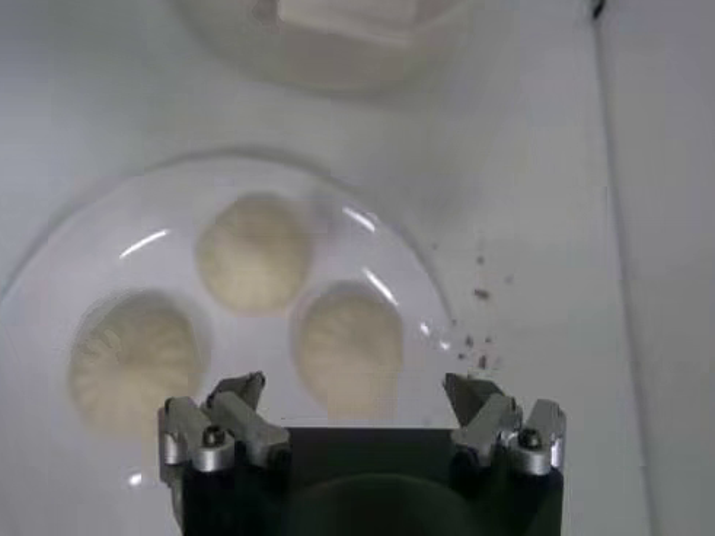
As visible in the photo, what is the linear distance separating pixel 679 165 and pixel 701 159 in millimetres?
19

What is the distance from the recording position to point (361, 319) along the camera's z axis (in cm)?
37.3

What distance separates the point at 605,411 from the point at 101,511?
0.402 metres

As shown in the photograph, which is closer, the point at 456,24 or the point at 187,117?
the point at 187,117

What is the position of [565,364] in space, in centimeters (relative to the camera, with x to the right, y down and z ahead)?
(18.0, 8.4, 42.6)

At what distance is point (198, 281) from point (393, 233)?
154mm

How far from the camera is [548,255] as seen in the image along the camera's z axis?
444mm

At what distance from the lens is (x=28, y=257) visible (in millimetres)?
315

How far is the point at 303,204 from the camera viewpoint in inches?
14.51

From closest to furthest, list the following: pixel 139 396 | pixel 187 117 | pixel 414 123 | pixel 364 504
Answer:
1. pixel 364 504
2. pixel 139 396
3. pixel 187 117
4. pixel 414 123

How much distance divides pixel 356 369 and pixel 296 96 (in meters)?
0.228

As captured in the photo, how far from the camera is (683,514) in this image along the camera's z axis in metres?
0.390

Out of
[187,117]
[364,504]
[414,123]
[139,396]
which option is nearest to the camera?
[364,504]

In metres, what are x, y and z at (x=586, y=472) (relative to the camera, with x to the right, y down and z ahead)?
(0.191, 0.172, 0.411)

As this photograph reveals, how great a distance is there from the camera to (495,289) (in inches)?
16.53

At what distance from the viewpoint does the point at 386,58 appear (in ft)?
1.430

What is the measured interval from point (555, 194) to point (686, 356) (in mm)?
173

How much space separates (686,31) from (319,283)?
14.88 inches

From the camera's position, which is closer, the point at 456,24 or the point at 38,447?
the point at 38,447

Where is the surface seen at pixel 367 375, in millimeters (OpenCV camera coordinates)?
(7, 81, 367)

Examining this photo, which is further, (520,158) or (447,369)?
(520,158)

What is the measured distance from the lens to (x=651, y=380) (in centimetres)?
42.9

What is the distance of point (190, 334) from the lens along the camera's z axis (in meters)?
0.325
